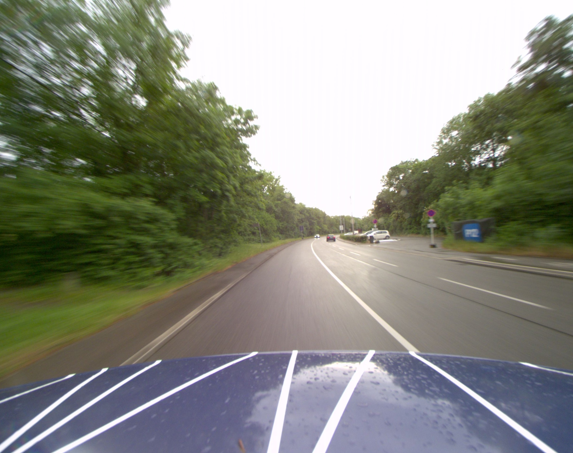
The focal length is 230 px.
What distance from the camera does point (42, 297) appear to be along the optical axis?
5.78 meters

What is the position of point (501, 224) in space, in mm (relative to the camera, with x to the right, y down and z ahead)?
(13514, -120, 13718)

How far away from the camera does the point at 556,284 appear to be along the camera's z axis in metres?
6.36

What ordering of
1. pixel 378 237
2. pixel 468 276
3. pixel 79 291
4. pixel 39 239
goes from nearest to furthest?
pixel 79 291, pixel 39 239, pixel 468 276, pixel 378 237

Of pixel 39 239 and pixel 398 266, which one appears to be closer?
pixel 39 239

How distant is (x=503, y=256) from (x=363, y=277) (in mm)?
8924

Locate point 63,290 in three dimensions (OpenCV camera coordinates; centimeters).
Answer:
(-566, 163, 597)

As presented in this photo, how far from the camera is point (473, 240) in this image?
600 inches

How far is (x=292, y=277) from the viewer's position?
8.88m

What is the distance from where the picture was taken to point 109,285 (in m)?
7.29

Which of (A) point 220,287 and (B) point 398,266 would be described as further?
(B) point 398,266

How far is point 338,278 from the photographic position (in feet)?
28.1

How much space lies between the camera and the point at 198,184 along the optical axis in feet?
33.7

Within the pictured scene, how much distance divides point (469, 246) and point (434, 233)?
2463 cm

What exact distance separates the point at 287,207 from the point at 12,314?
42227 millimetres

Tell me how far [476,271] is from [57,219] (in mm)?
14215

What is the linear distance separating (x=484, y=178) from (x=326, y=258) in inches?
903

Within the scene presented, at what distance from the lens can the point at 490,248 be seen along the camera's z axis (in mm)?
12108

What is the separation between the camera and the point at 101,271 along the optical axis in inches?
283

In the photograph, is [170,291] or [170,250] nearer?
[170,291]

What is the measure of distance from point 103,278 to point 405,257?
15339 mm

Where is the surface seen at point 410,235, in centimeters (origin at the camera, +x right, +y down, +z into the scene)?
(2581, 182, 4608)

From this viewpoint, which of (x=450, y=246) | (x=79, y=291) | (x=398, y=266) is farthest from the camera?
(x=450, y=246)
